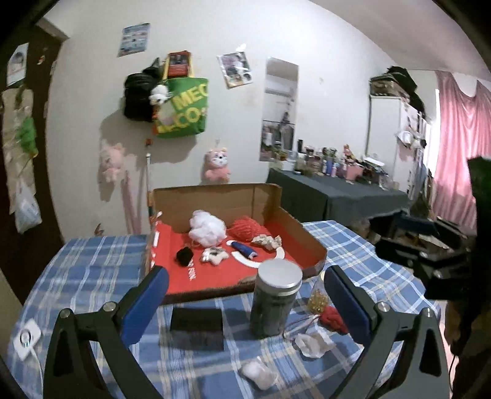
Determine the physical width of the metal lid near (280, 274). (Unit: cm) approximately 5.3 cm
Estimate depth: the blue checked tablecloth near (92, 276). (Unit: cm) approximately 30.0 cm
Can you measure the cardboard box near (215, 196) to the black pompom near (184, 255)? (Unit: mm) approximately 192 mm
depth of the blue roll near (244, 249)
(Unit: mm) approximately 447 mm
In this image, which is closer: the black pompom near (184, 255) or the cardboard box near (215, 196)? the black pompom
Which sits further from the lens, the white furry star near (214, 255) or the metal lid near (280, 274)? the white furry star
